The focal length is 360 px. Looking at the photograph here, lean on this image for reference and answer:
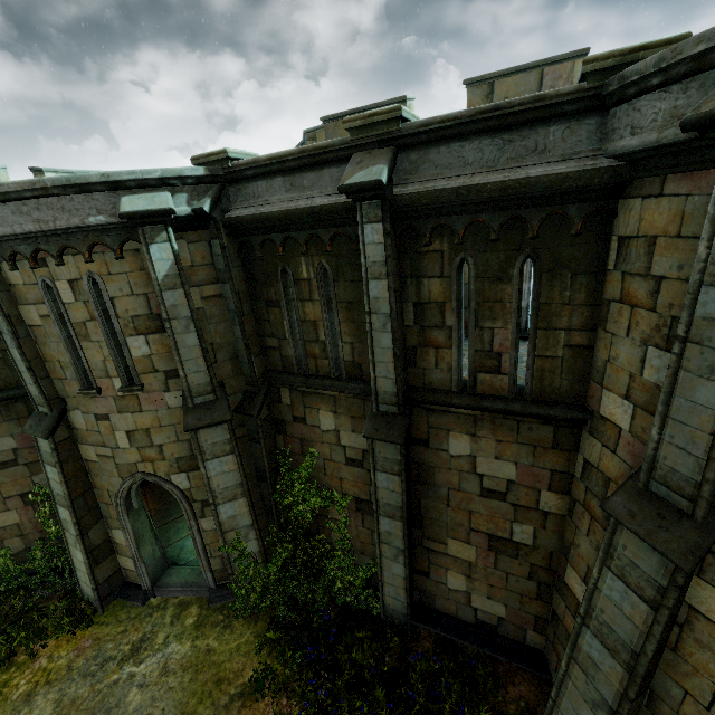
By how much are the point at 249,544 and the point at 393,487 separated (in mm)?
4275

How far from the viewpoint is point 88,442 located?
877 centimetres

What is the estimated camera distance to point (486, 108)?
15.7ft

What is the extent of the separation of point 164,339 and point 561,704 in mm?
9928

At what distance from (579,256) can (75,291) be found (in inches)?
360

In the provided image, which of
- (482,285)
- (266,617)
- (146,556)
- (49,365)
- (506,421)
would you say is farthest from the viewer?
(146,556)

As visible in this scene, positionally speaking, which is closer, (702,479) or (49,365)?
(702,479)

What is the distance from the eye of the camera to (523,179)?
484cm

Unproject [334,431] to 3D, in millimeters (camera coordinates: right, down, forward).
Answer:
(-540, 1750, 8422)

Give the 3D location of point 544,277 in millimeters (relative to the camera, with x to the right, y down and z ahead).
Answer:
(2858, -1220, 5461)

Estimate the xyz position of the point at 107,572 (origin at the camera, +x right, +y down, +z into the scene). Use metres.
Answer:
(-6.84, 5.89, 9.80)

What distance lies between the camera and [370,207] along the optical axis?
19.0ft

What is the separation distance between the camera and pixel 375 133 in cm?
545

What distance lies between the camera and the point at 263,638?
827 centimetres

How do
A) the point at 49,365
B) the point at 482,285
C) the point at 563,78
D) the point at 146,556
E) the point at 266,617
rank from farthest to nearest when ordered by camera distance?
the point at 146,556 → the point at 266,617 → the point at 49,365 → the point at 563,78 → the point at 482,285

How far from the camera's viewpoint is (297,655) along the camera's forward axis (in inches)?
312

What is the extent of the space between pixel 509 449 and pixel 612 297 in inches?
123

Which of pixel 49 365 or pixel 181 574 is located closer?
pixel 49 365

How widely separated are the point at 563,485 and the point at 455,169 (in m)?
5.67

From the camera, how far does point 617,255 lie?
482 centimetres

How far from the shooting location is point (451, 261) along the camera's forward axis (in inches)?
235

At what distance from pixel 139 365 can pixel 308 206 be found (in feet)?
16.7
